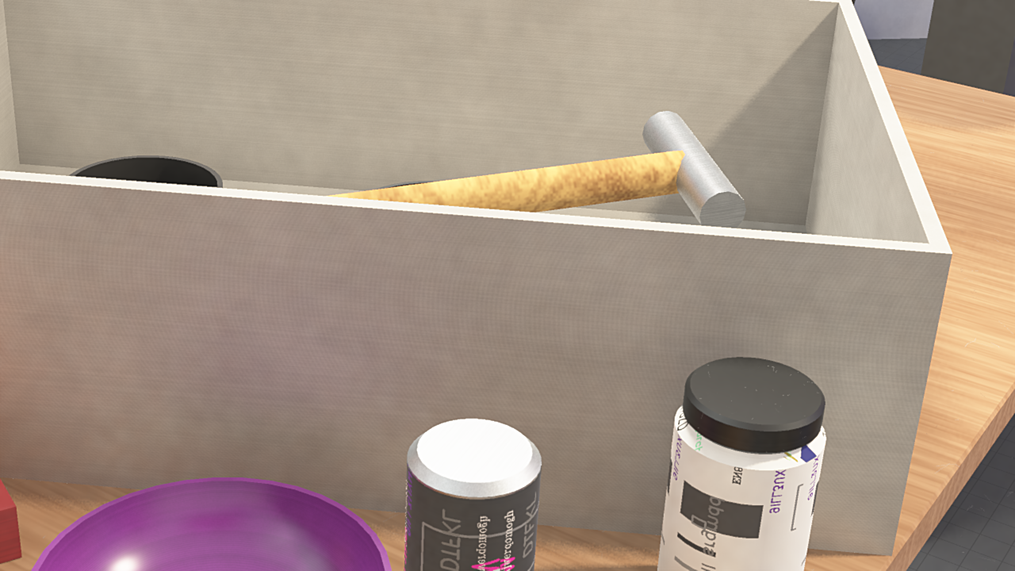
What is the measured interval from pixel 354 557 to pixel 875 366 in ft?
0.856

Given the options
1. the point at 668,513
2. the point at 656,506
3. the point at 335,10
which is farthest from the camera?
the point at 335,10

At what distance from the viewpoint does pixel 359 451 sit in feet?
2.584

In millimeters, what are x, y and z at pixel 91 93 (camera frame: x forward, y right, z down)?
(1135, -302, -139)

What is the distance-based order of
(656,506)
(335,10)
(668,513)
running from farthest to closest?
(335,10) > (656,506) > (668,513)

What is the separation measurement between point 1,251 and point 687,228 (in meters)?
0.328

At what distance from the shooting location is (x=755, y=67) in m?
1.086

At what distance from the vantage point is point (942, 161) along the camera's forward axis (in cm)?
127.0

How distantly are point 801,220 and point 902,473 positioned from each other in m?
0.394

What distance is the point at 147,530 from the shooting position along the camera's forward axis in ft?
2.426

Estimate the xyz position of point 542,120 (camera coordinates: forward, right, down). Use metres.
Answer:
(1.116, 0.025, -0.118)

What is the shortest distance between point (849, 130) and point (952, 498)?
0.238 m

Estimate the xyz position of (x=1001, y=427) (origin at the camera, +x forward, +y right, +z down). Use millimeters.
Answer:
(949, 299, 86)

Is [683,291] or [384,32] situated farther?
[384,32]

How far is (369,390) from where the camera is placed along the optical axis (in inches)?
30.34

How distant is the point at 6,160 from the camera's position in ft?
3.736

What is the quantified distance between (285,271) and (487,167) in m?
0.410

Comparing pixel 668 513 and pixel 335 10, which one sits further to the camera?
pixel 335 10

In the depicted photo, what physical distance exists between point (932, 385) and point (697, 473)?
314mm

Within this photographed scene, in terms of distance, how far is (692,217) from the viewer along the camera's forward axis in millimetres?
1139

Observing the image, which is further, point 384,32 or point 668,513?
point 384,32

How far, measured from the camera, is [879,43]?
15.164ft

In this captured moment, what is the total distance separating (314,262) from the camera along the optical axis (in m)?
0.741
